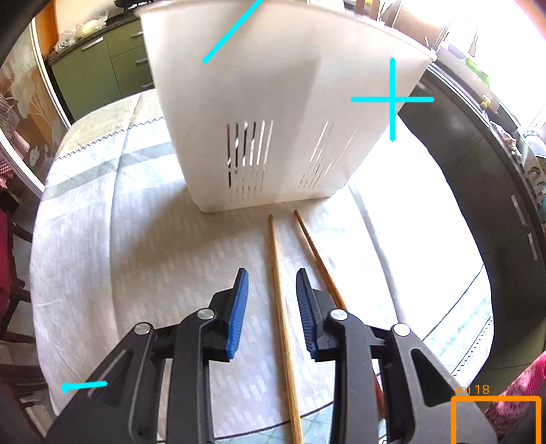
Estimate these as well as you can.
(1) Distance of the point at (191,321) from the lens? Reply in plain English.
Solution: Estimated at 73 mm.
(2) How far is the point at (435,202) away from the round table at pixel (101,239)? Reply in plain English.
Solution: Around 396 mm, point to point.
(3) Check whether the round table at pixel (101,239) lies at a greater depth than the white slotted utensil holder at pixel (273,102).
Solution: yes
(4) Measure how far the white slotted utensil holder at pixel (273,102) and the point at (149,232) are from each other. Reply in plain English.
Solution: Around 144 mm.
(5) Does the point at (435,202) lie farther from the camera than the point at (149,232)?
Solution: yes
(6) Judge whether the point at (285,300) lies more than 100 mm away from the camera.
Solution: yes
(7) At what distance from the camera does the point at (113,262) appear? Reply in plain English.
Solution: I'd say 143 mm.
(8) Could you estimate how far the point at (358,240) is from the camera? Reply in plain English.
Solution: The depth is 183 mm.
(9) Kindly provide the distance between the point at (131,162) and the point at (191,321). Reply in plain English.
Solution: It comes to 197 mm.
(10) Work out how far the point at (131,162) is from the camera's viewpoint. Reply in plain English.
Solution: I'd estimate 186 mm.
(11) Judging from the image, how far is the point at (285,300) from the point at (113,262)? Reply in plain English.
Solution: Approximately 150 mm.
